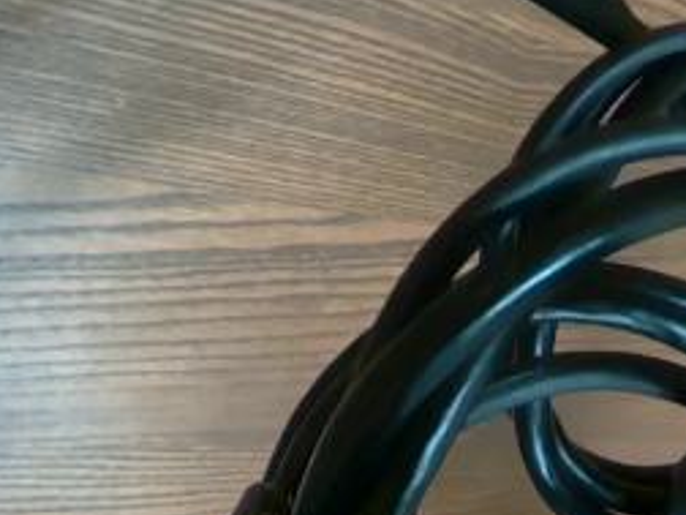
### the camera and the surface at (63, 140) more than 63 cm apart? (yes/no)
no

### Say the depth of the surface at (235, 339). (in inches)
approx. 15.0 in

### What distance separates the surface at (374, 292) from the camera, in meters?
approx. 0.401 m

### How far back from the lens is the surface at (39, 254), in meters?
approx. 0.329 m

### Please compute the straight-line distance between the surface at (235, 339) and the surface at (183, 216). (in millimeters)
approx. 64 mm

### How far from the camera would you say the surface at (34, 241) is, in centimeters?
approx. 32.5 cm

